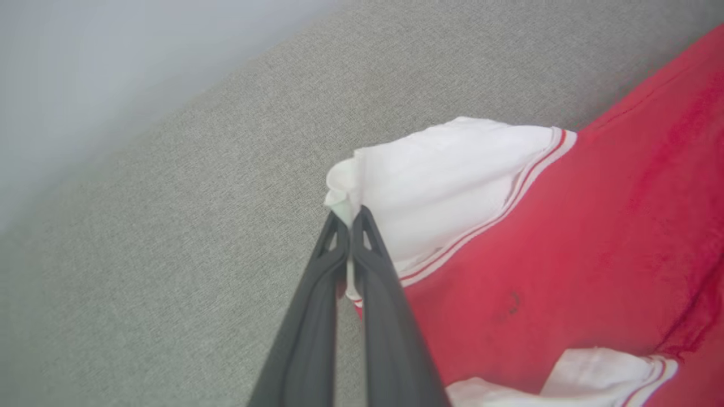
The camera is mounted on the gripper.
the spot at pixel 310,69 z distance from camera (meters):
0.271
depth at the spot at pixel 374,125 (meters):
0.237
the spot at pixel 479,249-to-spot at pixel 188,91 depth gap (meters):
0.227
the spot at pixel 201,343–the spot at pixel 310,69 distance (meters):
0.251
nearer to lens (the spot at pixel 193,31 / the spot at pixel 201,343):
spot at pixel 201,343
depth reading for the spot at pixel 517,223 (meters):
0.197
